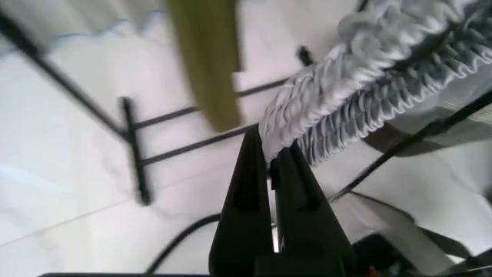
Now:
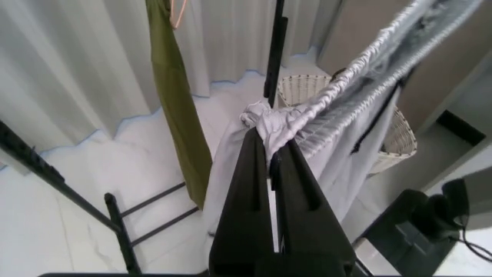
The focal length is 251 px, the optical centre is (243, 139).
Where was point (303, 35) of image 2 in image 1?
out of view
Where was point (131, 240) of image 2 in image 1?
[143, 157]
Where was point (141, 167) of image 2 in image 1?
[167, 73]
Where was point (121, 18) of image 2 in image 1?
out of view
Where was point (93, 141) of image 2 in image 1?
[116, 34]
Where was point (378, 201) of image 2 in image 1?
[476, 176]
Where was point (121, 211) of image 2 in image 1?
[138, 120]
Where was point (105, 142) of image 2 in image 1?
[130, 37]
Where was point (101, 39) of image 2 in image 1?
out of view
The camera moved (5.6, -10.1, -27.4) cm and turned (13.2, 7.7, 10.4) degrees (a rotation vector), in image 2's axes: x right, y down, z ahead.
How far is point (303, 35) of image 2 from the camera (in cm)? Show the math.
Match in image 1: out of view, so can't triangulate
Estimated depth ≈ 170.7 cm
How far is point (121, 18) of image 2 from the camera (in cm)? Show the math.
Match in image 1: out of view, so can't triangulate
Estimated depth ≈ 101.4 cm
